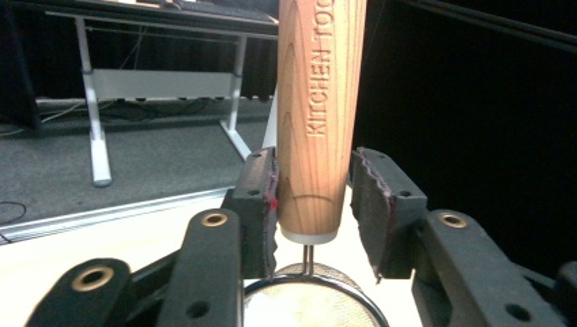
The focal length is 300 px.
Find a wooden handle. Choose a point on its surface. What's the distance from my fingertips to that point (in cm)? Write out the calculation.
Where the fingertips would meet: at (314, 168), depth ≈ 11.2 cm
Wooden handle: at (321, 26), depth ≈ 7.9 cm
Ahead = object depth − fingertip depth = 7.9 − 11.2 = -3.3 cm
Right of the fingertips ≈ -0.1 cm
Down from the fingertips ≈ -3.9 cm
Total distance = √(ahead² + right² + down²) = √((-3.3)² + (-0.1)² + (-3.9)²) = 5.1 cm
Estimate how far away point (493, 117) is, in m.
1.014
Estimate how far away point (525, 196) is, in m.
0.968
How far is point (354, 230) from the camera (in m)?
0.554
